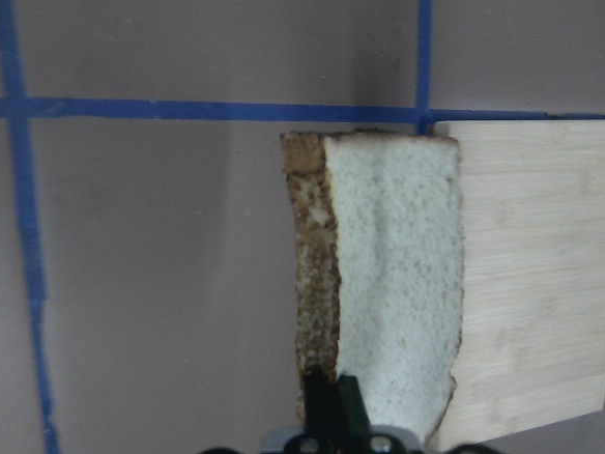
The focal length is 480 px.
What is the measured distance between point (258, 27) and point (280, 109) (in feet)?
0.153

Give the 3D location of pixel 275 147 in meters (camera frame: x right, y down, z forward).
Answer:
(-0.016, -0.047, 0.289)

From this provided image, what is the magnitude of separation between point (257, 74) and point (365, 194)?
0.149 m

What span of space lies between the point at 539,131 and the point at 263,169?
0.193 m

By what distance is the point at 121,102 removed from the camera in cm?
25.7

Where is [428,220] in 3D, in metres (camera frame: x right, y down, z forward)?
(0.046, -0.002, 0.178)

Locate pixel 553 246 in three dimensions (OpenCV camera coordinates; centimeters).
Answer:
(18.1, 1.4, 35.0)

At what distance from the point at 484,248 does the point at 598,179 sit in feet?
0.369

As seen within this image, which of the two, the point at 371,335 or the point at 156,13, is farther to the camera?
the point at 156,13

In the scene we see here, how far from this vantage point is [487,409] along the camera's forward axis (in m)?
0.361

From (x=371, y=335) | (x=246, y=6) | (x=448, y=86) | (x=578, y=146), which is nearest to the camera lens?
(x=371, y=335)

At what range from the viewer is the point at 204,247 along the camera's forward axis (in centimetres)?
28.5

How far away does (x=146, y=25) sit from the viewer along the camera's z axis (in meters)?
0.254

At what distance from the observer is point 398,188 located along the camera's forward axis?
0.168 m

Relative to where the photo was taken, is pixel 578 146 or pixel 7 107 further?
pixel 578 146

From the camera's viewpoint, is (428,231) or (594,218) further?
(594,218)

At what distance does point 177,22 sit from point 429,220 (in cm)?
17.7

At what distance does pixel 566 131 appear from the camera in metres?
0.340

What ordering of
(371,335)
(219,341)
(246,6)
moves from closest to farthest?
(371,335)
(246,6)
(219,341)

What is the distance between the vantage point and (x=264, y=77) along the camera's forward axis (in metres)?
0.280

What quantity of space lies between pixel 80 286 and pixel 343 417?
0.626 feet

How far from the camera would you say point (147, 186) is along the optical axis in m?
0.268

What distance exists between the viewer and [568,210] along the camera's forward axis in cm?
35.1
